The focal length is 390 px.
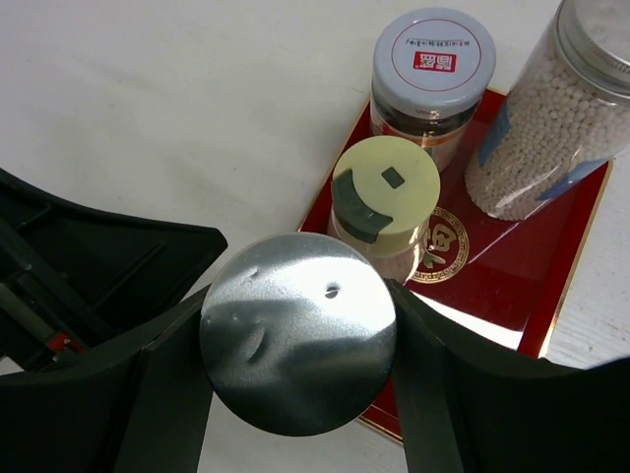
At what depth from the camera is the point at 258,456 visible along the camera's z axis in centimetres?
24.3

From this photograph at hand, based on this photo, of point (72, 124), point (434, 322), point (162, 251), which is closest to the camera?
point (434, 322)

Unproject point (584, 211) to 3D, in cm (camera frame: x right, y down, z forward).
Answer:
(17.5, -1.9, 25.1)

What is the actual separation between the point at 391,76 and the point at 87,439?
0.632ft

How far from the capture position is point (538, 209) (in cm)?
24.8

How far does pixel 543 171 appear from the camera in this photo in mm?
195

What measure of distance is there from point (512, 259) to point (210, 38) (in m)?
0.306

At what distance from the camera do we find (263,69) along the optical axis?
32.4cm

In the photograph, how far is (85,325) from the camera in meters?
0.143

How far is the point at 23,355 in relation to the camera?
148 millimetres

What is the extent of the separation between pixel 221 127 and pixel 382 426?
247 mm

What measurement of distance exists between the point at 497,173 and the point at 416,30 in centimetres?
9.1

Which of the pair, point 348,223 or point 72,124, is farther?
point 72,124

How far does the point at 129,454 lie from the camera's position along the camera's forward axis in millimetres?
74

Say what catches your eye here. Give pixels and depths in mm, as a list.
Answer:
- tall bead bottle (551,128): 168 mm
- yellow-green-capped bottle (386,192): 166 mm
- lilac-capped jar (433,59): 196 mm
- red tray (512,266): 257 mm
- silver cap (295,325): 106 mm

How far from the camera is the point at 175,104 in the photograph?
32.3 centimetres

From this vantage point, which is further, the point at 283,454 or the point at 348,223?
the point at 283,454

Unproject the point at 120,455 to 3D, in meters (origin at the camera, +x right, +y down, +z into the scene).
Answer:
(-0.036, 0.040, 0.071)
